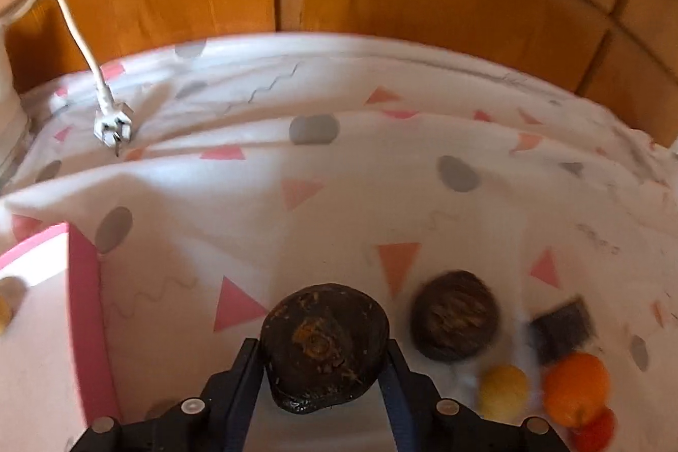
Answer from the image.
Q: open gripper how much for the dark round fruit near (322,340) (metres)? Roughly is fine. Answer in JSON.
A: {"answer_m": 0.04}
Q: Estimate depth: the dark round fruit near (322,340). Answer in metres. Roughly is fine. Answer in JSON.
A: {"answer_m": 0.10}
